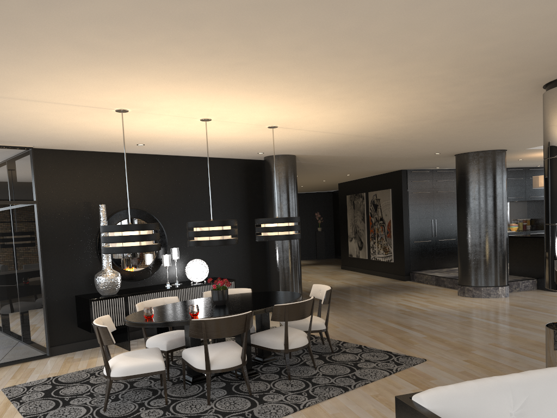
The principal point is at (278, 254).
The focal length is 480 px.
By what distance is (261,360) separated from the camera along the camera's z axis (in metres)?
5.51

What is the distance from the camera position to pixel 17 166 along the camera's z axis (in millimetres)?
6068

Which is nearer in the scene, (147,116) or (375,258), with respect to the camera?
(147,116)

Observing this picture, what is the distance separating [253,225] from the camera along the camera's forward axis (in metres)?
8.44

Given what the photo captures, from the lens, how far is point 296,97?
4.30 metres

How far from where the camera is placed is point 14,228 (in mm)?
6064

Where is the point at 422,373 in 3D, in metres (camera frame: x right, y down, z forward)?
(1.49, 1.22, 4.96)

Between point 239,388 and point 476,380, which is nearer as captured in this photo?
point 476,380

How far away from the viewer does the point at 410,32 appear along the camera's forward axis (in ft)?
9.55

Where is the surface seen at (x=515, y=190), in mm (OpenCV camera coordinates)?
(6255, -1711, 12680)

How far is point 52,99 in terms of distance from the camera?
3.99 m

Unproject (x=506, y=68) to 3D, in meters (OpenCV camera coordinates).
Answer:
(1.78, -1.46, 3.75)

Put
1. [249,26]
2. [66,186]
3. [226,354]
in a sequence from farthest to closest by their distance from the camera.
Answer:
[66,186] > [226,354] > [249,26]

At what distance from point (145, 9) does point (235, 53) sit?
0.79m

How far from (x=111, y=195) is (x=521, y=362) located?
563cm

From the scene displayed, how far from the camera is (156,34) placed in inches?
108

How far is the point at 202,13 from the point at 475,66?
222cm

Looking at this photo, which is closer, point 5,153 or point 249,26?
point 249,26

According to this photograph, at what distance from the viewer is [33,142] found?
19.2 ft

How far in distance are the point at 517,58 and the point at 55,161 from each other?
5.50m

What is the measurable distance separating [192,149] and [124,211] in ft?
4.36

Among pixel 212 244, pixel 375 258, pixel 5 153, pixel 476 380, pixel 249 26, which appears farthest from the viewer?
pixel 375 258

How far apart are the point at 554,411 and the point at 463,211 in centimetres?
729
